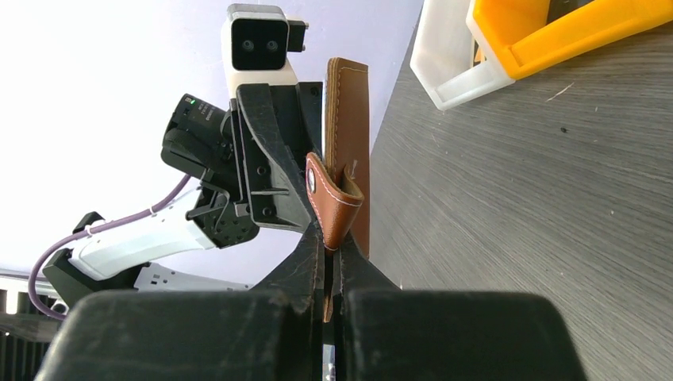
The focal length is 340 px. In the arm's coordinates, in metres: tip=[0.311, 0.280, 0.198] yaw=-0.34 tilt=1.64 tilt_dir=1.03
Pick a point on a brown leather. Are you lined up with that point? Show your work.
Brown leather: pixel (335, 200)
Going straight down, the gripper lands at: (635, 315)
Gap right in the picture: about 0.037 m, after correcting for the viewing angle (in raw pixels, the point is left of the landing spot)
Gap up in the picture: about -0.025 m, after correcting for the viewing angle (in raw pixels, the point is above the landing spot)
Picture right, in the arm's axes = (cos(yaw), sin(yaw)) = (cos(-0.34), sin(-0.34)) = (0.943, -0.333)
Picture up, in the arm's axes = (-sin(yaw), cos(yaw)) = (0.333, 0.943)
Move = gap right * picture right + gap up * picture up = 0.037 * (0.943, -0.333) + (-0.025) * (0.333, 0.943) = (0.027, -0.036) m
Goal = tip + move = (0.311, 0.280) + (0.027, -0.036) = (0.338, 0.244) m
Distance to move = sqrt(0.027^2 + (-0.036)^2) = 0.045 m
Lined up (within 0.02 m)? 0.045 >= 0.02, so no
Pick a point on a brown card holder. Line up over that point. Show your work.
Brown card holder: pixel (337, 178)
Going straight down, the gripper lands at: (635, 315)
Gap right in the picture: about 0.036 m, after correcting for the viewing angle (in raw pixels, the point is left of the landing spot)
Gap up in the picture: about -0.014 m, after correcting for the viewing angle (in raw pixels, the point is above the landing spot)
Picture right, in the arm's axes = (cos(yaw), sin(yaw)) = (cos(-0.34), sin(-0.34)) = (0.943, -0.333)
Picture up, in the arm's axes = (-sin(yaw), cos(yaw)) = (0.333, 0.943)
Move = gap right * picture right + gap up * picture up = 0.036 * (0.943, -0.333) + (-0.014) * (0.333, 0.943) = (0.029, -0.025) m
Goal = tip + move = (0.311, 0.280) + (0.029, -0.025) = (0.340, 0.255) m
Distance to move = sqrt(0.029^2 + (-0.025)^2) = 0.038 m
Lined up before the move (within 0.02 m)? 0.038 >= 0.02, so no
